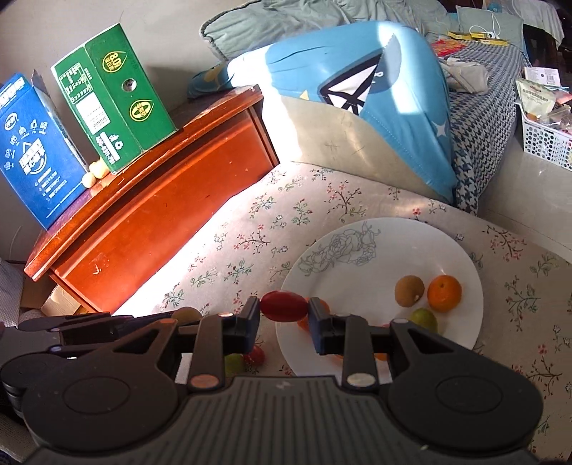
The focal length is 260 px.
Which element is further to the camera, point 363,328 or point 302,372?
point 302,372

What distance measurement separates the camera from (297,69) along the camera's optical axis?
31.1 cm

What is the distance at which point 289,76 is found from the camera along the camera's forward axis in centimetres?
33.0

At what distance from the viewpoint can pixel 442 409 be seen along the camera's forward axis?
0.041 meters

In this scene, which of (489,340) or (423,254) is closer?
(489,340)

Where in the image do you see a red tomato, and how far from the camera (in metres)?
(283, 306), 0.136 metres

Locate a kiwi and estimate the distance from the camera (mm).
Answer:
(409, 290), 212 mm

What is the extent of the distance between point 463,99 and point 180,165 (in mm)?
549

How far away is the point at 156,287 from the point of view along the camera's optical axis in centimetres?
38.6

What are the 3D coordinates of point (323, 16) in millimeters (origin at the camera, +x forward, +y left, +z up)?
(623, -132, 720)

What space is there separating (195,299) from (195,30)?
0.761 m

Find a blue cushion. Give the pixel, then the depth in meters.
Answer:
(358,89), 0.265 meters

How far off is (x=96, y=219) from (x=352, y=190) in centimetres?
37.8

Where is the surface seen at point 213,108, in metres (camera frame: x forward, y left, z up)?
(0.366, 0.105, 0.202)

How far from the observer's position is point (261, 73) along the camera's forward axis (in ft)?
1.205

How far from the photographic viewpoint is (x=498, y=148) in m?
0.499

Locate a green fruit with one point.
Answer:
(424, 320)

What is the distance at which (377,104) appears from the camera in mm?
260

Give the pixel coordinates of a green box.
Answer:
(114, 97)

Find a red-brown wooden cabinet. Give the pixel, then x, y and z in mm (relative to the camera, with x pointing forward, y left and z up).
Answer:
(161, 200), at (388, 190, 62)

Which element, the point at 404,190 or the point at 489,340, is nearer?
the point at 489,340

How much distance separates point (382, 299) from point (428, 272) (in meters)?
0.055

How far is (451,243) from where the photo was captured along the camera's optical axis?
0.232 metres
